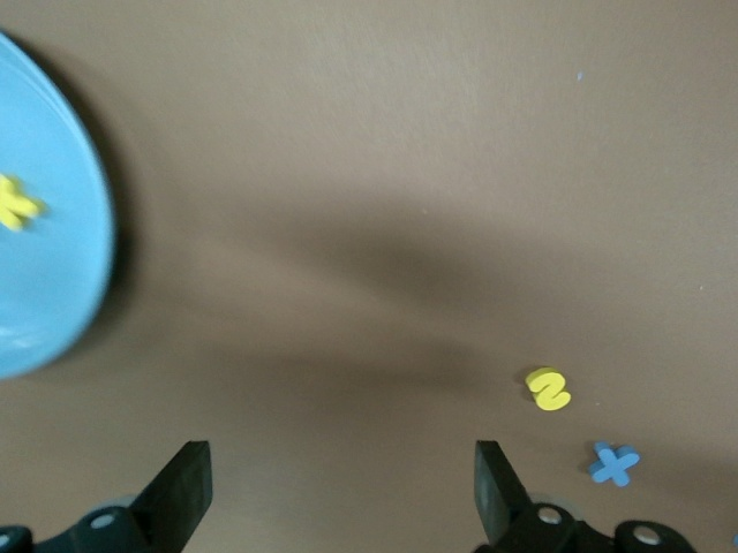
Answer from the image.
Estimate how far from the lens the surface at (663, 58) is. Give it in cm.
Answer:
Around 21.4 cm.
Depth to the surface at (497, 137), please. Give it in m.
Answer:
About 0.228 m from the camera.
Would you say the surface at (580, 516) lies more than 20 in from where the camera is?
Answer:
No
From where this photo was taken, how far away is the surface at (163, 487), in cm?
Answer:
It's 11.8 cm away.
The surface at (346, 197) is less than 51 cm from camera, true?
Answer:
Yes
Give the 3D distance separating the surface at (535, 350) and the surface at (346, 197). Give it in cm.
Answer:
It's about 13.9 cm.
